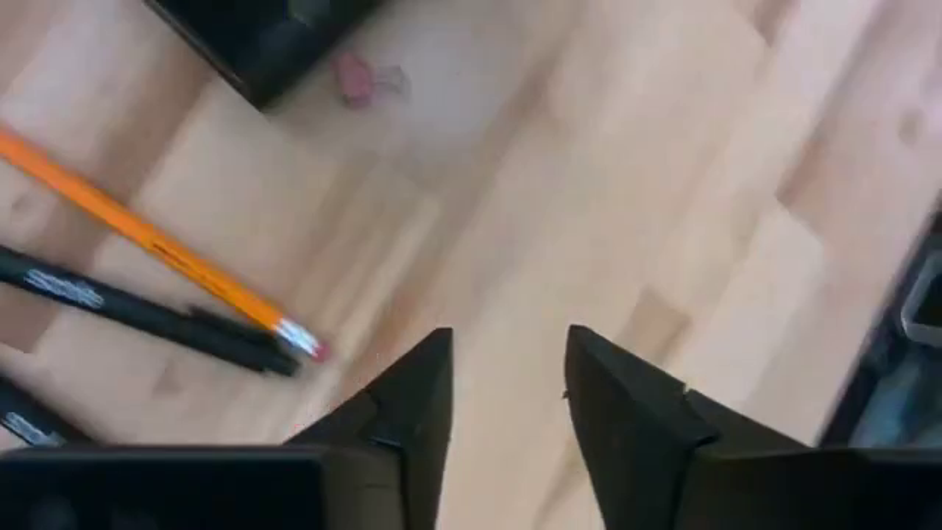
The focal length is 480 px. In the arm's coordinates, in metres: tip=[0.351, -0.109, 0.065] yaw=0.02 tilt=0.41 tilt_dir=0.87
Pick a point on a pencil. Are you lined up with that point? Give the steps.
Pencil: pixel (47, 174)
Spot straight below the gripper: (445, 309)
Offset right in the picture: about -0.126 m
Offset up in the picture: about 0.047 m
Picture right, in the arm's axes = (cos(yaw), sin(yaw)) = (cos(0.02), sin(0.02)) = (1.000, 0.020)
Picture up, in the arm's axes = (-sin(yaw), cos(yaw)) = (-0.020, 1.000)
Move = offset right * picture right + offset up * picture up = -0.126 * (1.000, 0.020) + 0.047 * (-0.020, 1.000) = (-0.127, 0.044) m
New position = tip + move = (0.351, -0.109) + (-0.127, 0.044) = (0.224, -0.065) m
Distance to move = sqrt((-0.127)^2 + 0.044^2) = 0.134 m
Lined up (within 0.02 m)? 0.134 >= 0.02, so no
